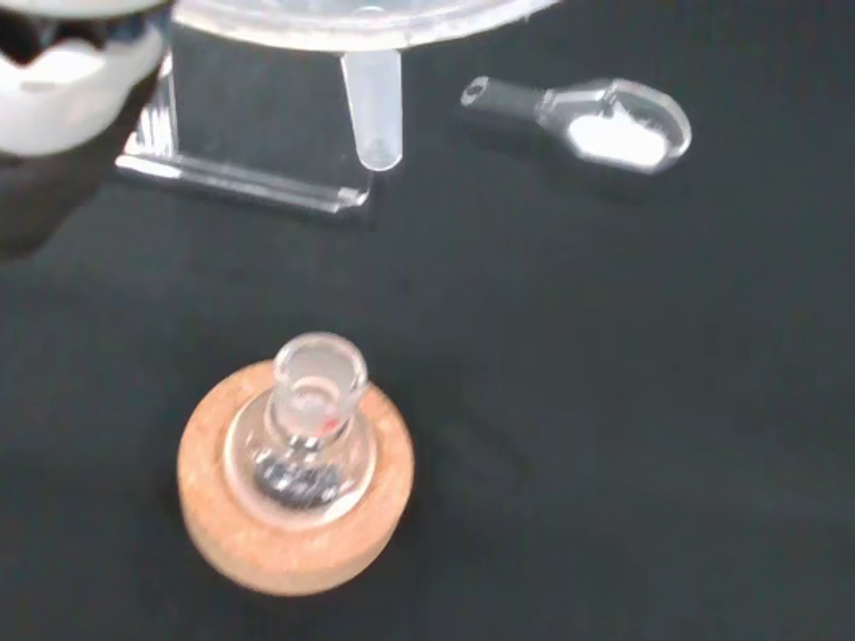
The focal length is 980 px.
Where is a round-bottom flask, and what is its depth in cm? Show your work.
Pixel: (300, 454)
Edges: (227, 431), (372, 431)
Size in the image = 372 − 227 = 145 px
Actual size ≈ 4.8 cm
Distance = focal length × actual size / size in the image = 980 × 4.8 / 145 = 32.4 cm
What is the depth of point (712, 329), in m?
0.429
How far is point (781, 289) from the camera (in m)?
0.447
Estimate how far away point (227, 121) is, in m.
0.425
